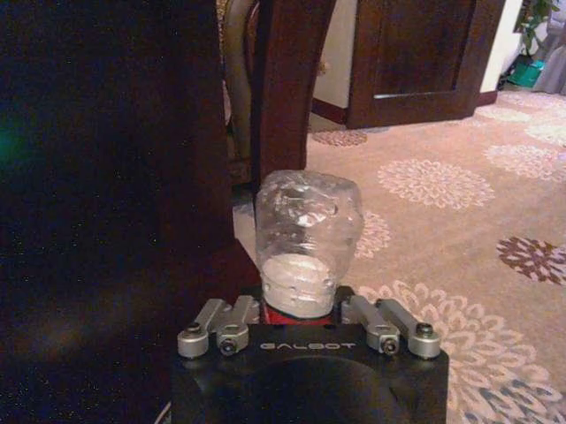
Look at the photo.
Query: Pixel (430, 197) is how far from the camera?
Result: roughly 127.4 centimetres
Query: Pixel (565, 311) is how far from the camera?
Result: roughly 81.3 centimetres
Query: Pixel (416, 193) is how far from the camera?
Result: roughly 130.8 centimetres
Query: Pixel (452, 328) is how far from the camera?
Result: roughly 77.2 centimetres
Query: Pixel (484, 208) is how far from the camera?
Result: roughly 120.5 centimetres
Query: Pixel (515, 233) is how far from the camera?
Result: roughly 107.9 centimetres
